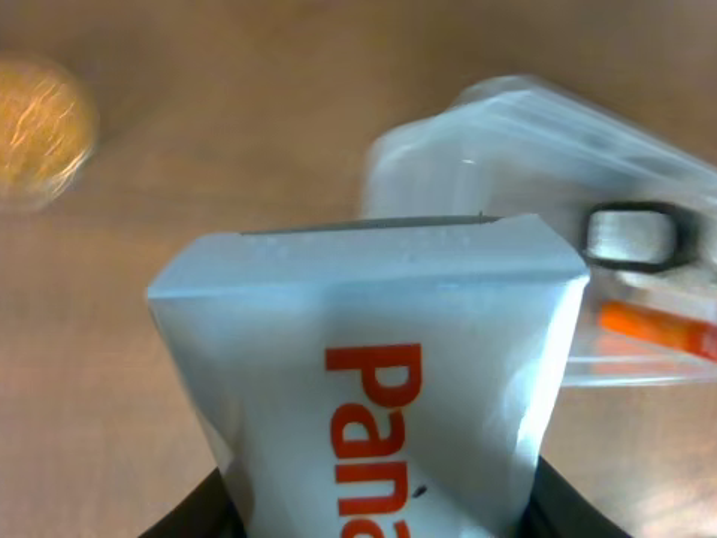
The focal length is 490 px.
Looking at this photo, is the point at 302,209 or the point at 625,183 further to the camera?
the point at 625,183

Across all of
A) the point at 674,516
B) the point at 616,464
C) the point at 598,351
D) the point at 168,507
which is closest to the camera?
the point at 168,507

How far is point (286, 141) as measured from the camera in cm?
25.5

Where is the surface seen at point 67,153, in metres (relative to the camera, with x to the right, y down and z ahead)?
(-0.100, -0.040, 0.173)

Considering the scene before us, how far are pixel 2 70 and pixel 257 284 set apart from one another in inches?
6.19

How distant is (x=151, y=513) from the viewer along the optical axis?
0.828ft

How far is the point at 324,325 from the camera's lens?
5.5 centimetres

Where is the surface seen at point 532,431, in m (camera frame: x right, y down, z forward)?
(0.022, 0.020, 0.059)

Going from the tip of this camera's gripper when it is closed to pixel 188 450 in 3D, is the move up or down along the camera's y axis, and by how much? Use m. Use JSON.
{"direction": "down", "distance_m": 0.060}

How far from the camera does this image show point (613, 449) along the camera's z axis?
17.26 inches

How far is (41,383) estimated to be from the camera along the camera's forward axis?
22.1 centimetres

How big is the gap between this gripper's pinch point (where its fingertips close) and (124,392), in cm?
18.6

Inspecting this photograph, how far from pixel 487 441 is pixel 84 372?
222mm

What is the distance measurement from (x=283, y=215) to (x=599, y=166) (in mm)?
259

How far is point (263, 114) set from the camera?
24.8cm

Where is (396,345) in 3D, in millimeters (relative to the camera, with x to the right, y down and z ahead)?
(4, 9, 55)

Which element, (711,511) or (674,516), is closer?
(674,516)

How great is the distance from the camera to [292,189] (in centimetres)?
26.1

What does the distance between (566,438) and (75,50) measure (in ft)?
1.400

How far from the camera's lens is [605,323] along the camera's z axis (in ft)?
1.321

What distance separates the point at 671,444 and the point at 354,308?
1.887ft

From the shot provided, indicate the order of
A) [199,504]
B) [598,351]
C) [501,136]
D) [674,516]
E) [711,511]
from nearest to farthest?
[199,504], [501,136], [598,351], [674,516], [711,511]

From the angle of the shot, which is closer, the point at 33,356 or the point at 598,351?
the point at 33,356

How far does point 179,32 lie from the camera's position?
0.740 ft

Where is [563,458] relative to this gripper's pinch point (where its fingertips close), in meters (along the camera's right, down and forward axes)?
(0.172, 0.129, 0.310)

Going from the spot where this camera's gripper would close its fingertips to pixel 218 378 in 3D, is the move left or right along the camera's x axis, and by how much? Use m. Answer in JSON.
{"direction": "left", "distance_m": 0.021}

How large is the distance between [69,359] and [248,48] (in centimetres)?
16.8
